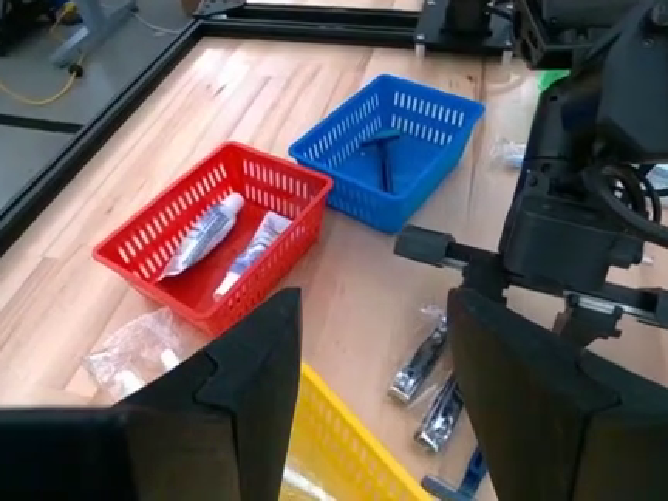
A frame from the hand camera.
Would a small move of the gripper to the camera's right take it farther from the tube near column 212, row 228? yes
Suppose a fan blew on the tube from the side that faces the centre of the picture. Which way would it get pushed, left or right? left
